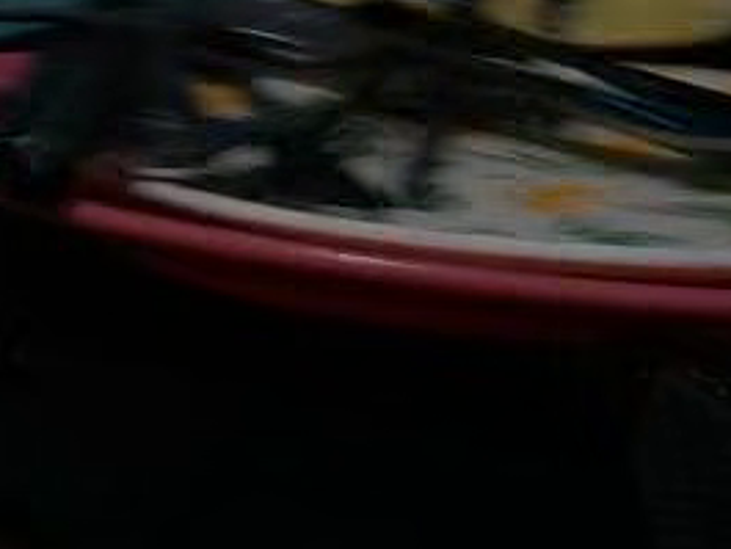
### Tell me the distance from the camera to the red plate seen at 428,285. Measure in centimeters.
16.0

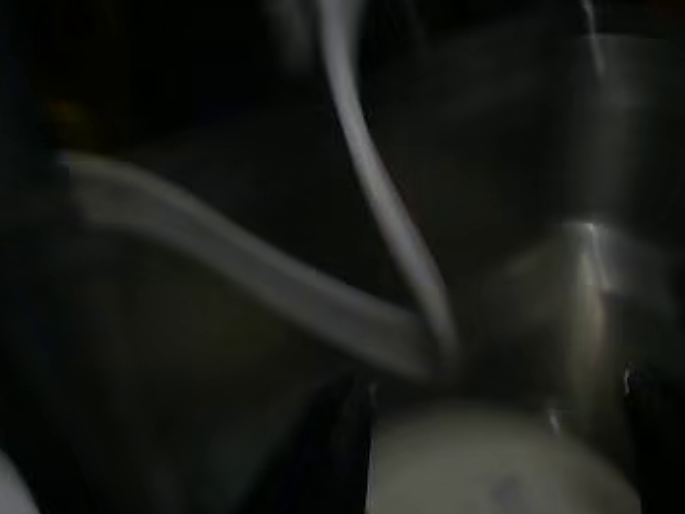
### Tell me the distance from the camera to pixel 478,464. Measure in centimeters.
45.1

